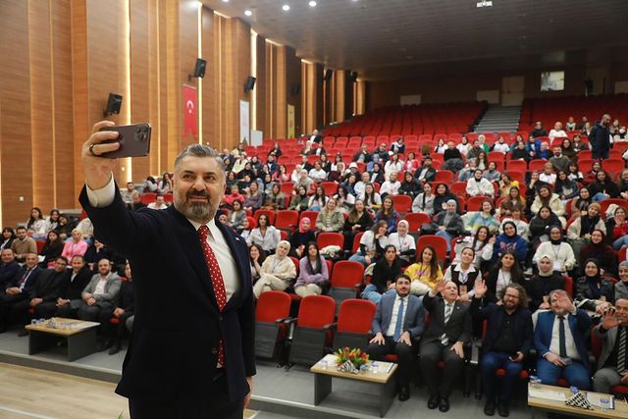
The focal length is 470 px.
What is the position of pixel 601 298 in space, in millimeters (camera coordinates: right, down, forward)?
(2591, 806, 4203)

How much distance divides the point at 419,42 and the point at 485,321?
1263 centimetres

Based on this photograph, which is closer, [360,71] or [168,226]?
[168,226]

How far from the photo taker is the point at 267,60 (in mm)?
14969

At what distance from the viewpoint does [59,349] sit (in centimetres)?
499

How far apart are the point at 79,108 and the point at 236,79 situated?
4.99m

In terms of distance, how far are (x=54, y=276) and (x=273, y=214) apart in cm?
323

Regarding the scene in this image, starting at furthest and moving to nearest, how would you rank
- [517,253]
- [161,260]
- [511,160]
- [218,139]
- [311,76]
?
[311,76] → [218,139] → [511,160] → [517,253] → [161,260]

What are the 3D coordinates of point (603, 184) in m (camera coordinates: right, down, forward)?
(4.13, -0.35, 6.63)

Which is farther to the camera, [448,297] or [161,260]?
[448,297]

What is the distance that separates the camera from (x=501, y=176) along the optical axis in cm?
725

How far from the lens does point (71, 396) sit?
3.96 m

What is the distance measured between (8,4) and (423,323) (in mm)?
8393

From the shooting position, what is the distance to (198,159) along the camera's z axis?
1.27m

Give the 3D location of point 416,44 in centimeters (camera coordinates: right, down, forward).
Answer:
(335, -539, 1523)

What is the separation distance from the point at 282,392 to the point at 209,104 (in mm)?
9789

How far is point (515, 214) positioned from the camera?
5812mm

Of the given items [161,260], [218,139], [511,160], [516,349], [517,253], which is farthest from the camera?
[218,139]

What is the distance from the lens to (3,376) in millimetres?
4426

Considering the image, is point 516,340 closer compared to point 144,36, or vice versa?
point 516,340

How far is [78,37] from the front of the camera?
8.92m

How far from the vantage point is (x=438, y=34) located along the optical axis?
1404cm

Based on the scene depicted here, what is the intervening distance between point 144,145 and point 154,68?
1068 cm
